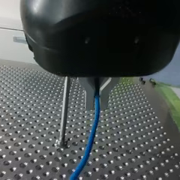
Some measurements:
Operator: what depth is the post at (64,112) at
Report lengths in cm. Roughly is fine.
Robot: Approx. 31 centimetres.
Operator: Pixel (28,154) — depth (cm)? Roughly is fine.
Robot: Approx. 30 centimetres.
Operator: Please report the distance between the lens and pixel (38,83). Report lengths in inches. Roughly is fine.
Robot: Approx. 22 inches.
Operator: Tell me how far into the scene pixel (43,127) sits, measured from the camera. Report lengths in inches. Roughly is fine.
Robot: Approx. 14 inches.
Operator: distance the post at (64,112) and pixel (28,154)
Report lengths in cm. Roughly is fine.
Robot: Approx. 7 centimetres.
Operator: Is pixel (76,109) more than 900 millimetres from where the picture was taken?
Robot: No.
